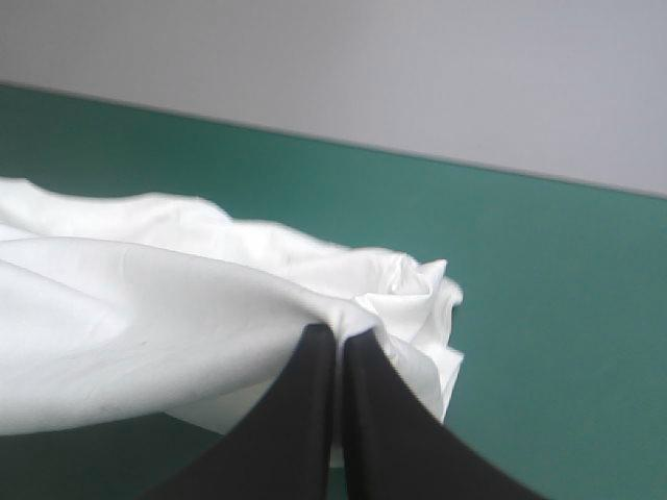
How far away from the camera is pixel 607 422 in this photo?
31.7 cm

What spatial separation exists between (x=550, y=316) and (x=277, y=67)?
312 millimetres

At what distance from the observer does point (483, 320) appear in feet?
1.15

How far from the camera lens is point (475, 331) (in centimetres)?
34.8

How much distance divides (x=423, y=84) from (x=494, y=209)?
140 mm

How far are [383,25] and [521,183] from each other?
0.21 m

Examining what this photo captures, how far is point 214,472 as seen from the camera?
0.210 feet

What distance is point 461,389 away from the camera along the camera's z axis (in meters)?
0.33

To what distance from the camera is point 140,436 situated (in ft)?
1.07

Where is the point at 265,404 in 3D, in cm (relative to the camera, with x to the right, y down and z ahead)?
(-1.1, 2.9, 8.3)

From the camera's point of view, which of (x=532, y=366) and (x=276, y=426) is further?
(x=532, y=366)

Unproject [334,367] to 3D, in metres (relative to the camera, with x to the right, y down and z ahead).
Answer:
(0.000, 0.027, 0.100)

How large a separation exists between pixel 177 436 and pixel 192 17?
1.254 feet

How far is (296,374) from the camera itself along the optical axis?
0.306ft

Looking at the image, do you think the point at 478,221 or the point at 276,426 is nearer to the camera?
the point at 276,426

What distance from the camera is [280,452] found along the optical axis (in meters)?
0.07

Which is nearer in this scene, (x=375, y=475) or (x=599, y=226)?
(x=375, y=475)
